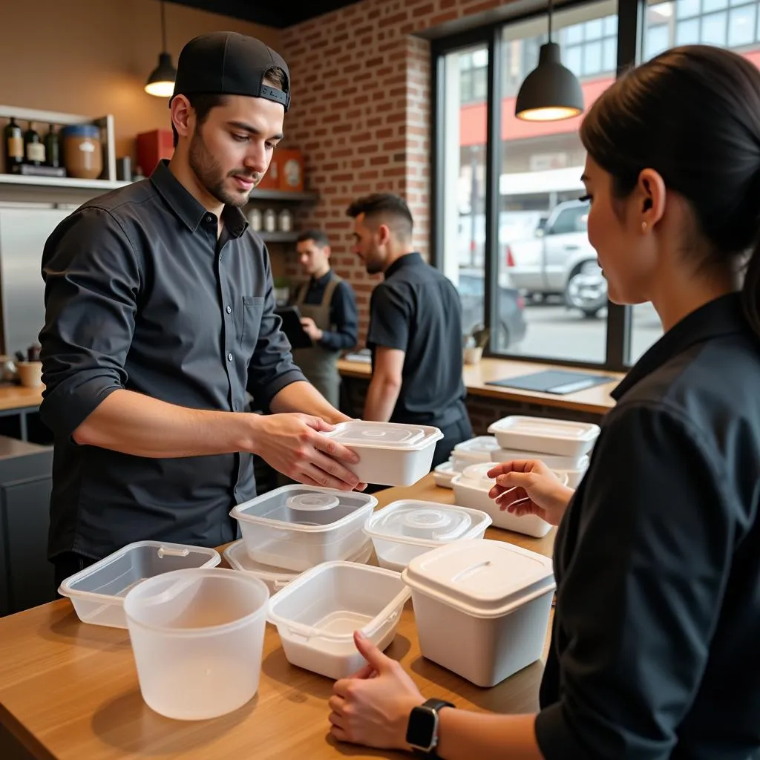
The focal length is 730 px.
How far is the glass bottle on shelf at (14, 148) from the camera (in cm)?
399.2
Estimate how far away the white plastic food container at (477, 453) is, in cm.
207.6
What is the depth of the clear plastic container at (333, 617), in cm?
124.2
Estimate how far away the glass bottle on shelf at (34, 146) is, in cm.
403.1
